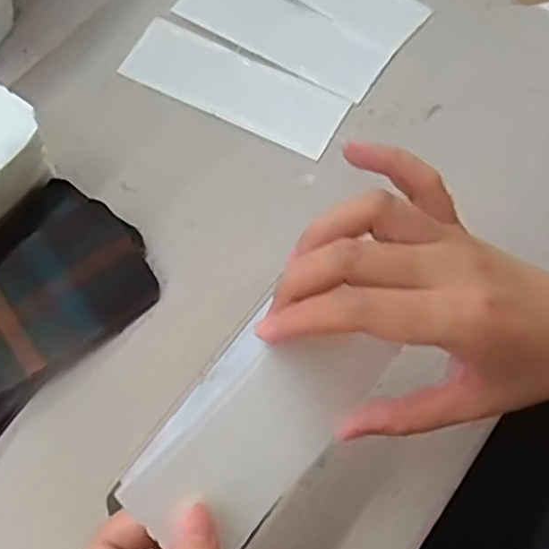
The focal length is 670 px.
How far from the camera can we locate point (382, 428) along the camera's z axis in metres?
0.286

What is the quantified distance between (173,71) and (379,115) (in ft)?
0.449

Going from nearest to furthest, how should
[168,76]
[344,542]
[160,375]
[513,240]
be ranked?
1. [344,542]
2. [160,375]
3. [513,240]
4. [168,76]

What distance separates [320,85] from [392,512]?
27.2 centimetres

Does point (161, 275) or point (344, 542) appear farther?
point (161, 275)

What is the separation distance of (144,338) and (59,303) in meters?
0.050

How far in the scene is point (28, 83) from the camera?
0.444m

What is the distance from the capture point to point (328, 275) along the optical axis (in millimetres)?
270

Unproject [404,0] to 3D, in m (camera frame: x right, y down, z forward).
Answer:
(0.089, -0.188, 0.483)

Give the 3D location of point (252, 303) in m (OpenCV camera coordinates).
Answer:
(-0.013, 0.017, 0.379)

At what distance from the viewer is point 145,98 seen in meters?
0.440

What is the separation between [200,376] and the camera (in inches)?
14.18

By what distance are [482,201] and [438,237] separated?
0.485 ft

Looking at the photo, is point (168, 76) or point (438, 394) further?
point (168, 76)

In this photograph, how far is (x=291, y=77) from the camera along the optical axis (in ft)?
1.480

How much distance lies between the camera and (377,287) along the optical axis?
0.873ft

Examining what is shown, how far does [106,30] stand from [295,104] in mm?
143

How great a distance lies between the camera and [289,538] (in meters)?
0.319

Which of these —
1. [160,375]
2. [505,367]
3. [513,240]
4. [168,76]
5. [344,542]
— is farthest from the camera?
[168,76]

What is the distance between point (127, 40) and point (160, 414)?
0.856ft

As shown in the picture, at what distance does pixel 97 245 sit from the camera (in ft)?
1.243

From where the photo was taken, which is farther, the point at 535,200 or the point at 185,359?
the point at 535,200

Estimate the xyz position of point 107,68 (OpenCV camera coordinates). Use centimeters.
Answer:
(-11.1, -13.5, 45.3)
